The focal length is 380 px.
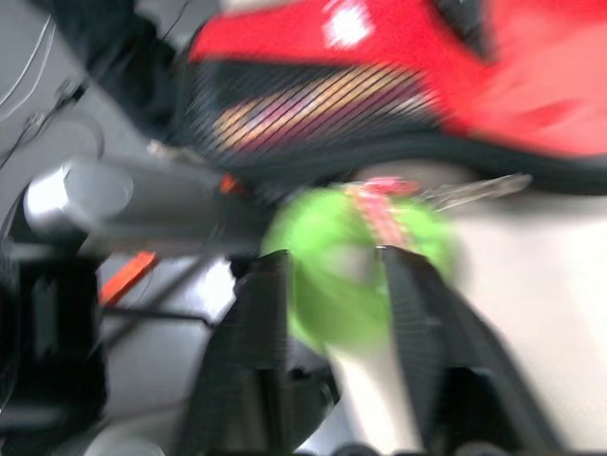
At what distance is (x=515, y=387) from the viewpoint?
0.061 meters

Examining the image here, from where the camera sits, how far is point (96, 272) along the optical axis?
358mm

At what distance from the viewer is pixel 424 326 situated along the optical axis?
2.78 inches

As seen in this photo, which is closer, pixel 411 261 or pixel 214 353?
pixel 214 353

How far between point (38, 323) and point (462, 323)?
347mm

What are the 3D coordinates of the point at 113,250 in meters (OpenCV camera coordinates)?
(-0.185, 0.022, 0.370)

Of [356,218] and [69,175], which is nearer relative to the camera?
[356,218]

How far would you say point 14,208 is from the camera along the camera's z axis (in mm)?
337

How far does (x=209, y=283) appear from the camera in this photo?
3.330ft

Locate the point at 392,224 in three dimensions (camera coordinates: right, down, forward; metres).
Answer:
(0.028, -0.001, 0.114)

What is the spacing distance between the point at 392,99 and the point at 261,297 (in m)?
0.125

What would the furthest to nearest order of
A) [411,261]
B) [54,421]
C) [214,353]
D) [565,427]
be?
[54,421] > [565,427] > [411,261] > [214,353]

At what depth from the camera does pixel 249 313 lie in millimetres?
74

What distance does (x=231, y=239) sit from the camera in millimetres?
483

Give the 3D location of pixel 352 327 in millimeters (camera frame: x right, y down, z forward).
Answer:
(16, 29, 109)

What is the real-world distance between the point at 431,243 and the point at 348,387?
65mm

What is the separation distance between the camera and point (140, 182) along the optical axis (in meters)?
0.366

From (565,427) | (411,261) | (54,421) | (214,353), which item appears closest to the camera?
(214,353)

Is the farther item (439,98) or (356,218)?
(439,98)

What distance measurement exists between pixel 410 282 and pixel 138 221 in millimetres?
336

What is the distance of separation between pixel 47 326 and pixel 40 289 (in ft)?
0.105

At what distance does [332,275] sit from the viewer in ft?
0.360

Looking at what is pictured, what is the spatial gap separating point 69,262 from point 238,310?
331 millimetres
